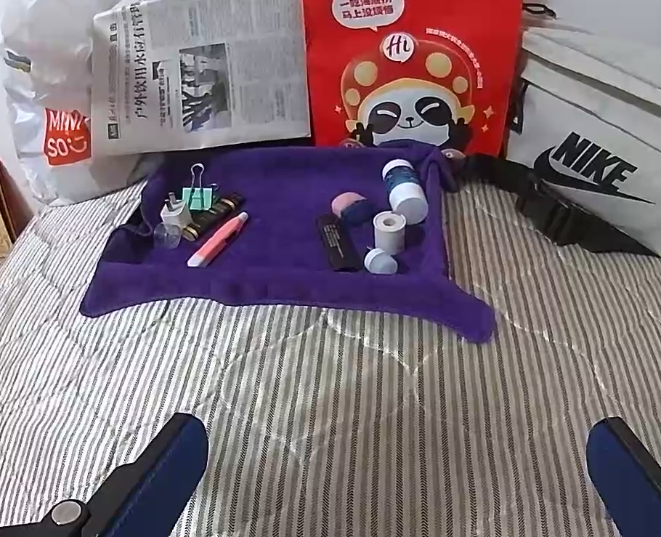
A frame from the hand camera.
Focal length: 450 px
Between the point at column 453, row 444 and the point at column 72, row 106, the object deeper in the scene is the point at column 72, row 106.
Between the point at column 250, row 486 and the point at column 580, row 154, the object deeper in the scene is the point at column 580, row 154.
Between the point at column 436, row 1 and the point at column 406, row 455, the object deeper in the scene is the point at column 436, row 1.
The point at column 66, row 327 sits 406 mm from the camera.
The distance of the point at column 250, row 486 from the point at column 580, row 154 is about 430 mm.
